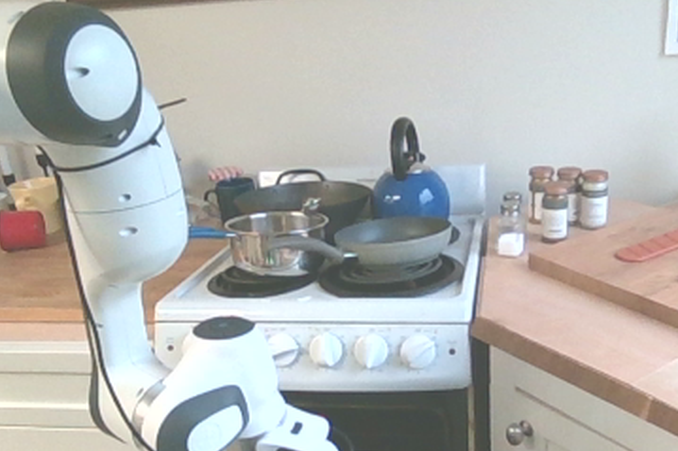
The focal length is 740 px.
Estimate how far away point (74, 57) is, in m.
0.513
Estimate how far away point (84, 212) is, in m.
0.656
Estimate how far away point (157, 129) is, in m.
0.656
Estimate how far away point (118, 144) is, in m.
0.595
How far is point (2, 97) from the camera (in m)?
0.522
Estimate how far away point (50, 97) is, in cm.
51.1
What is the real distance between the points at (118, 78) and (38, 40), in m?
0.058
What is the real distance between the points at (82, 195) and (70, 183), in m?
0.015
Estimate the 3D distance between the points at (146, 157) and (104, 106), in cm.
11.0
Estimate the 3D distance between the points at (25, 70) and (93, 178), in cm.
14.4
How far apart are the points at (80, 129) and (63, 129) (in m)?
0.011
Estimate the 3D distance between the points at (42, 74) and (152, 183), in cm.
16.2
